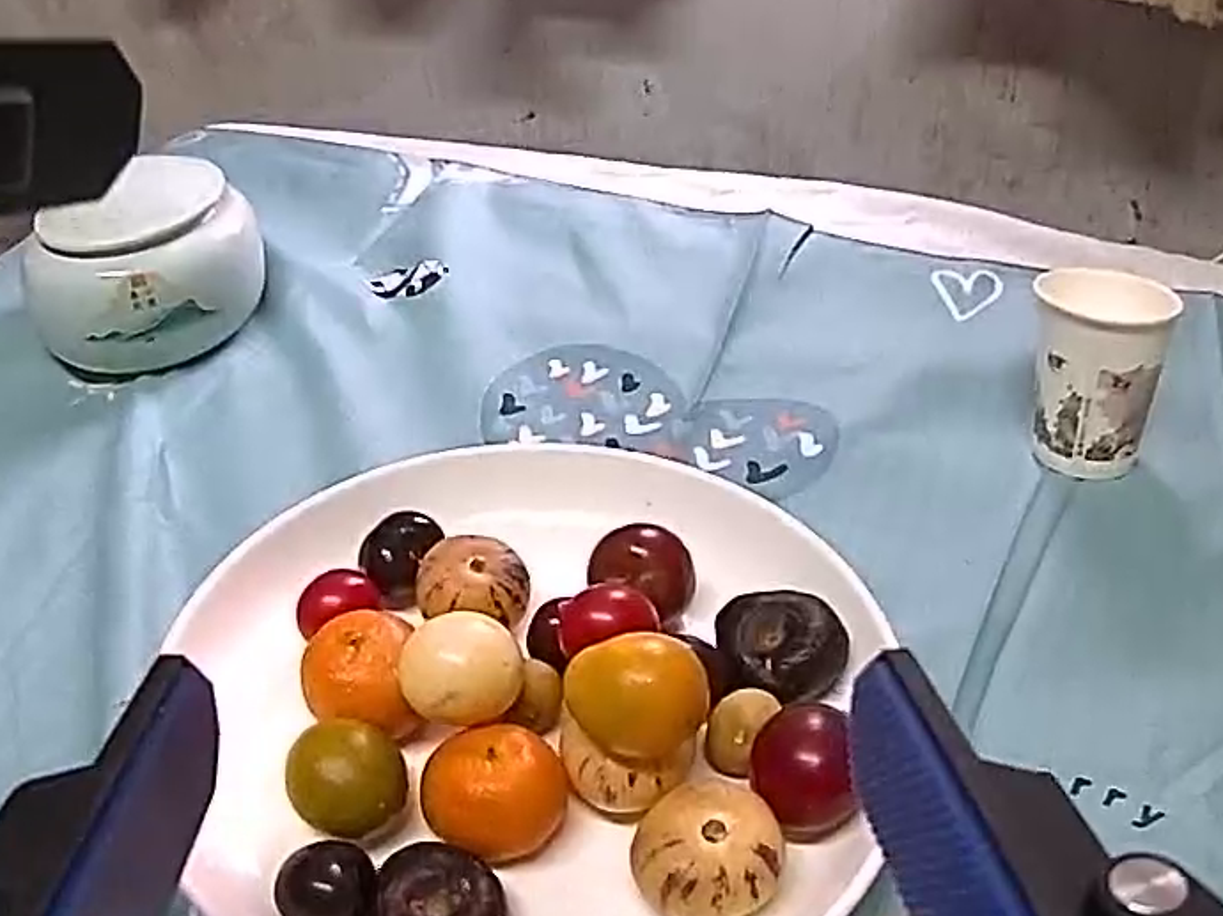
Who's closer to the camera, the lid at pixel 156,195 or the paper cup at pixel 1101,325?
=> the paper cup
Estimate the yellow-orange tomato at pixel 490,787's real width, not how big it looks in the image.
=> around 4.5 cm
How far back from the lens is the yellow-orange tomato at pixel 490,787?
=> around 31.1 cm
